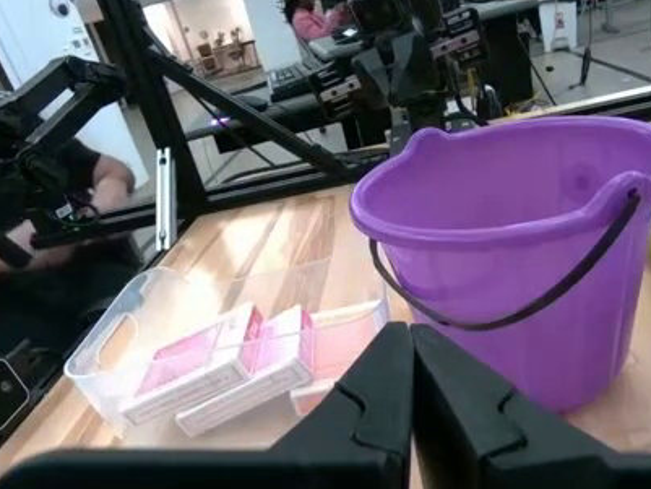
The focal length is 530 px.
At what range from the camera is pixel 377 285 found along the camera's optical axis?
46.1cm

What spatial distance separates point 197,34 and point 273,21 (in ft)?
2.01

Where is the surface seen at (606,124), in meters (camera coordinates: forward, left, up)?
(0.295, -0.163, 0.069)

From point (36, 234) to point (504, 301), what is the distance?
819 mm

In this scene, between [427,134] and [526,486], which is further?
[427,134]

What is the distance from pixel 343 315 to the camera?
38.9 centimetres

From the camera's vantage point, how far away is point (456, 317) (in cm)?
24.8

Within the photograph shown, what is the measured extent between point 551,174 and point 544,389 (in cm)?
14.1

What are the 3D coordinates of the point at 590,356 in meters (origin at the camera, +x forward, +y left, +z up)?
(0.259, -0.135, -0.057)

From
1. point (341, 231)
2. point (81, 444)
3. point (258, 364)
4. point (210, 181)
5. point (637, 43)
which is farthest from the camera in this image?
point (637, 43)

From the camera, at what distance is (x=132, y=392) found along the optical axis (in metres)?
0.32

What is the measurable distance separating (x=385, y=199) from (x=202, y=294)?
27.9 cm

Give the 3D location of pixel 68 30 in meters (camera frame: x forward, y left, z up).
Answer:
(3.046, 1.422, 1.193)

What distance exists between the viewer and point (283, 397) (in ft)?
1.10

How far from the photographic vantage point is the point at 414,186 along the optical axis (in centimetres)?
33.9

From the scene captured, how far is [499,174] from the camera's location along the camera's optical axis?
349mm

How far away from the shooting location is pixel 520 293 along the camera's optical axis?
0.731ft

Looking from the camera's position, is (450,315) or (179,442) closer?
(450,315)

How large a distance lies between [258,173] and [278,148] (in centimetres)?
13.3

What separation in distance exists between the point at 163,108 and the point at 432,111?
14.44 inches

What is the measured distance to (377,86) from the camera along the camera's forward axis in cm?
52.0

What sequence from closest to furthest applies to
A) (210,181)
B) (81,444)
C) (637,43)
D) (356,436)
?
(356,436)
(81,444)
(210,181)
(637,43)
